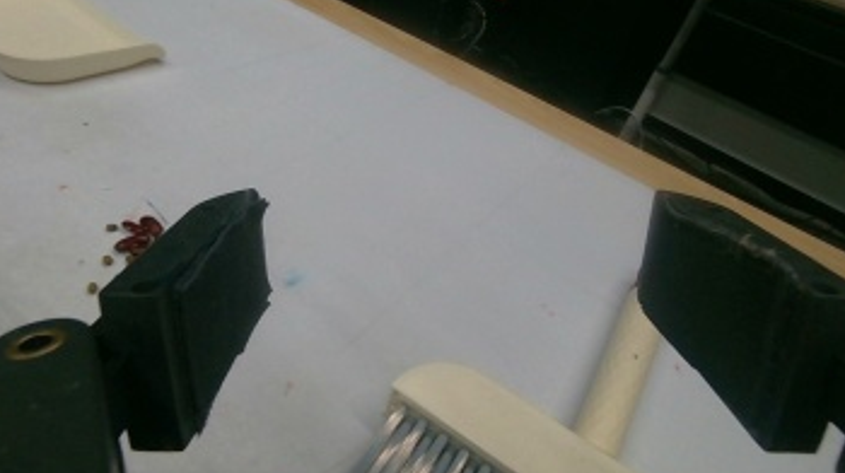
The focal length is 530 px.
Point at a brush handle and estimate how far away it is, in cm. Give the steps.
Pixel: (616, 387)
Edge pixels: (600, 363), (646, 380)
Size in pixels = sqrt((646 - 600)^2 + (380 - 363)^2) = 49 px
Actual size ≈ 2.4 cm
Depth = focal length * actual size / size in pixels = 530 * 2.4 / 49 = 26.0 cm
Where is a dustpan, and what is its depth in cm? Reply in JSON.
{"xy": [8, 13], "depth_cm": 40.9}
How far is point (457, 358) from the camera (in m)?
0.254
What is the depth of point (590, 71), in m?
1.728
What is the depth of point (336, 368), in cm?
23.5
